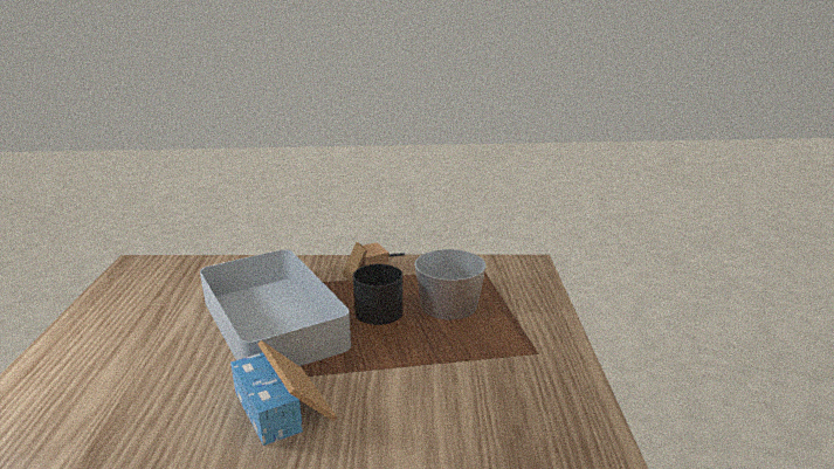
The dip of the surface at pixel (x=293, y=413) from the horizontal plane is 90 degrees.
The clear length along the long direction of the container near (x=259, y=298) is 11.9 inches.
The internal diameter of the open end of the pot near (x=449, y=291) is 4.9 inches.
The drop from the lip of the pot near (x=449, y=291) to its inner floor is 3.2 inches.
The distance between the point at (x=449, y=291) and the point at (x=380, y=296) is 4.8 inches.
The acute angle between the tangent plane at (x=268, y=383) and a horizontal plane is 0 degrees.
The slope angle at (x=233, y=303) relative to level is 0 degrees.
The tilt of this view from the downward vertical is 67 degrees.
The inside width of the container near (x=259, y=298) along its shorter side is 7.3 inches.
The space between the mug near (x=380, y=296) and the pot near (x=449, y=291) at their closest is 1.0 inches.
